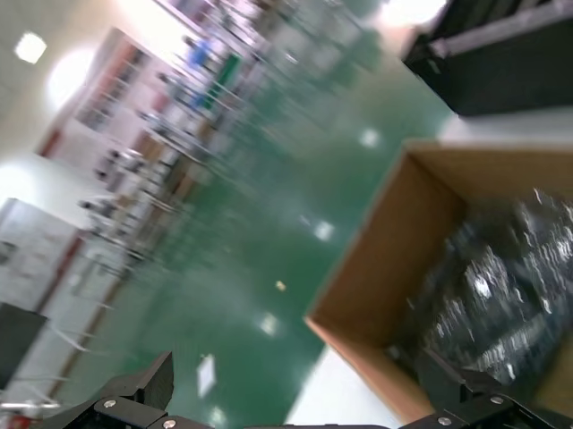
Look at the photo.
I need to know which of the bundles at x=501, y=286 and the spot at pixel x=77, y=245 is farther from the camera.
the spot at pixel x=77, y=245
